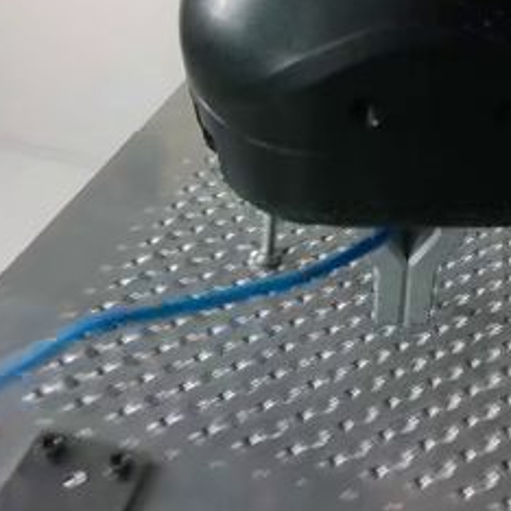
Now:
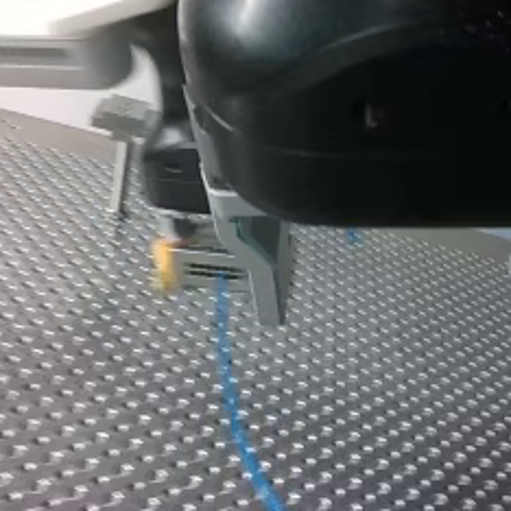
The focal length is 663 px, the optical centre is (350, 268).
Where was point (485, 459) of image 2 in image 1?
out of view
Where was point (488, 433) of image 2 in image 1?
out of view
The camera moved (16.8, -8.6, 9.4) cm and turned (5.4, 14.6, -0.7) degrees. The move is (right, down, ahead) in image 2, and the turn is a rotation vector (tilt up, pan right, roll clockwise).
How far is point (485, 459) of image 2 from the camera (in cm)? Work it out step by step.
Same point in image 1: out of view, so can't triangulate
Depth by eye ≈ 48.7 cm
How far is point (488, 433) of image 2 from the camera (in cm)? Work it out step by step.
Same point in image 1: out of view, so can't triangulate
Depth by eye ≈ 51.2 cm
